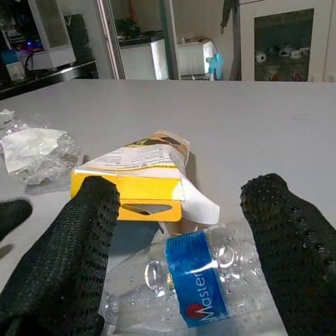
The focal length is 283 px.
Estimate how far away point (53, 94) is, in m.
0.87
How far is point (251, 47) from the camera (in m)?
1.15
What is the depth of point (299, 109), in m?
0.42
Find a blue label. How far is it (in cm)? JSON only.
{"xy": [198, 279], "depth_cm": 14.5}
